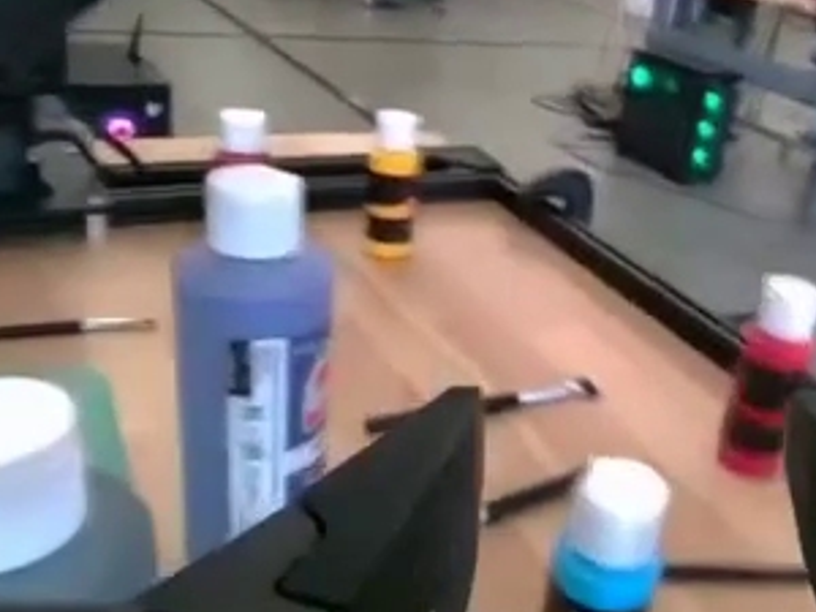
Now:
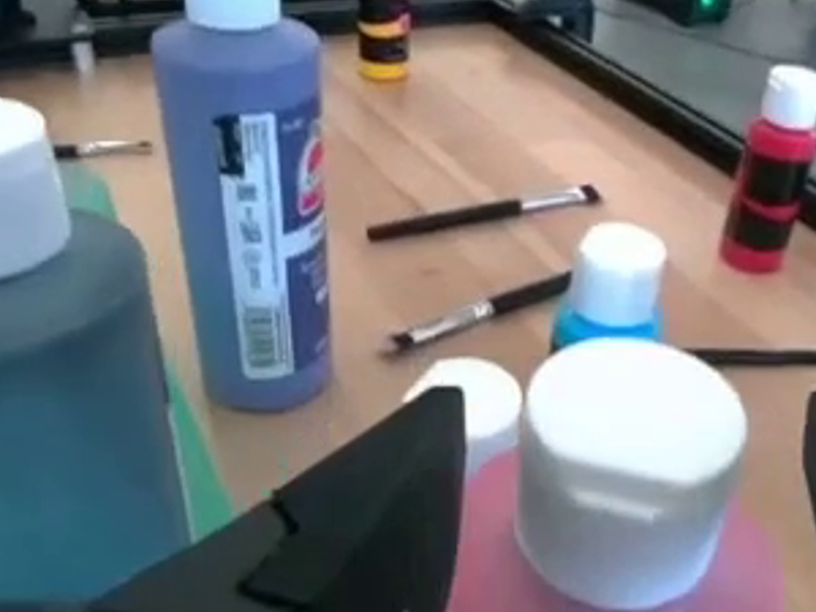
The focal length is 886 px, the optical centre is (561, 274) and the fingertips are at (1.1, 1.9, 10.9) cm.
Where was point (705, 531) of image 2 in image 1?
out of view
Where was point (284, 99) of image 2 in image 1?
[298, 326]
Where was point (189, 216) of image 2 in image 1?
[192, 426]
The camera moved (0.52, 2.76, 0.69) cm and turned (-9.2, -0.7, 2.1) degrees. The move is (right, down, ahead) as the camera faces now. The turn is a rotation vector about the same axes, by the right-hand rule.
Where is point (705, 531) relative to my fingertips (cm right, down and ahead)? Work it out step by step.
Same point in image 1: out of view, so can't triangulate
Depth by eye ≈ 10.2 cm
Right of the camera = (x − centre x) × depth ÷ focal length = (705 − 561) × 10.2 ÷ 886 = 1.7 cm
Down from the camera = (y − centre y) × depth ÷ focal length = (531 − 274) × 10.2 ÷ 886 = 3.0 cm
From the fingertips = (right, down, depth) − fingertips = (1.7, 3.0, 10.2) − (1.1, 1.9, 10.9) = (0.6, 1.1, -0.7) cm
Between the fingers? yes
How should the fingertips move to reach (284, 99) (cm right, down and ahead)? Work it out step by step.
Same point in image 1: (298, 326)
Lens distortion: small
Corrected for the turn = (298, 326) rotated by (9.2, 0.7, -2.1) degrees = (309, 193)
Shift in y = 193 − 99 = 94 px
Pixels from centre = 193 − 274 = -81 px
Depth = (focal length × move down − pixels from centre × move ahead) ÷ shift = (886 × 2.76 − (-81) × 0.69) ÷ 94 = (2445.36 − (-55.89)) ÷ 94 = 2501.25 ÷ 94 = 26.6 cm
Right of the camera = (x − centre x) × depth ÷ focal length = (284 − 561) × 26.6 ÷ 886 = -8.3 cm
Down from the camera = (y − centre y) × depth ÷ focal length = (99 − 274) × 26.6 ÷ 886 = -5.3 cm
From the fingertips = (right, down, depth) − fingertips = (-8.3, -5.3, 26.6) − (1.1, 1.9, 10.9) = (-9.4, -7.2, 15.7) cm
Between the fingers? no
